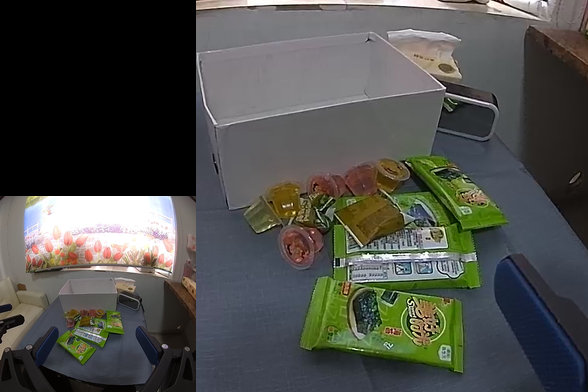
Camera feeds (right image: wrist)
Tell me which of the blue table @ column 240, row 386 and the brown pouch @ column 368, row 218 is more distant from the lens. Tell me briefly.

the brown pouch

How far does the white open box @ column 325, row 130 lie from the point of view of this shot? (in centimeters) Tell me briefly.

Around 41.8 cm.

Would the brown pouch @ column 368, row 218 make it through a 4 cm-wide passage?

No

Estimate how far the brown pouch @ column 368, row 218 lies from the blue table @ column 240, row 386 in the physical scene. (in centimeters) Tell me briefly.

Best guess: 21.1 cm.

